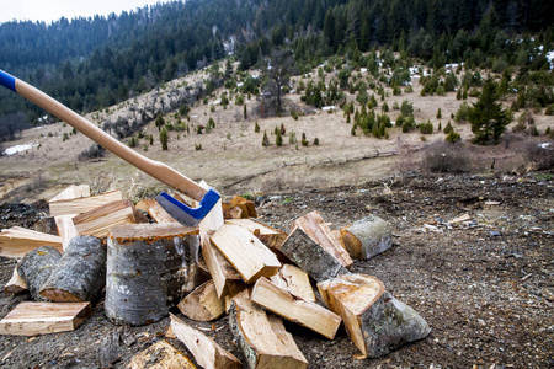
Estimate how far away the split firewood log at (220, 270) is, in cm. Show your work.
Edge pixels: (209, 233), (232, 295)
Physical span: about 42.1 cm
Span in the image = sqrt((232 - 209)^2 + (295 - 233)^2) = 66 px
Focal length: about 320 px
Depth = focal length * physical span / span in the image = 320 * 42.1 / 66 = 204.1 cm
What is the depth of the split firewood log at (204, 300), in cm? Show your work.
Edge pixels: (179, 310), (214, 287)
Physical span: about 27.4 cm
Span in the image = sqrt((214 - 179)^2 + (310 - 287)^2) = 42 px
Depth = focal length * physical span / span in the image = 320 * 27.4 / 42 = 208.8 cm
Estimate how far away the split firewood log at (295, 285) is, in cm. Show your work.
Edge pixels: (270, 276), (315, 301)
Physical span: about 36.2 cm
Span in the image = sqrt((315 - 270)^2 + (301 - 276)^2) = 51 px
Depth = focal length * physical span / span in the image = 320 * 36.2 / 51 = 227.1 cm
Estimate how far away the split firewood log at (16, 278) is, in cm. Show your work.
Edge pixels: (14, 268), (26, 290)
Physical span: about 19.9 cm
Span in the image = sqrt((26 - 14)^2 + (290 - 268)^2) = 25 px
Depth = focal length * physical span / span in the image = 320 * 19.9 / 25 = 254.7 cm
